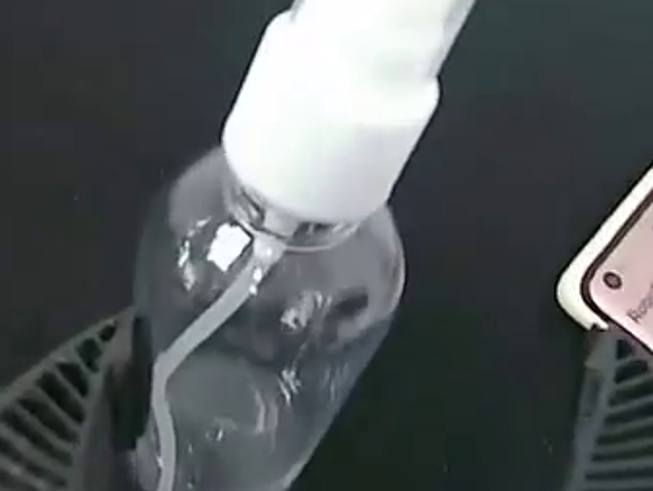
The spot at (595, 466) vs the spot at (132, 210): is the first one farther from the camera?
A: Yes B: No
B
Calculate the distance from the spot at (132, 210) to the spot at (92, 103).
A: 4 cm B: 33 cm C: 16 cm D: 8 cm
A
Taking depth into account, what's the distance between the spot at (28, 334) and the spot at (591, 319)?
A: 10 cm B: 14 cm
B
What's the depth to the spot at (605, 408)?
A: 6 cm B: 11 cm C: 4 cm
B
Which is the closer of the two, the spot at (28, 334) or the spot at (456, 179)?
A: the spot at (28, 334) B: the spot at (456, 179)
A
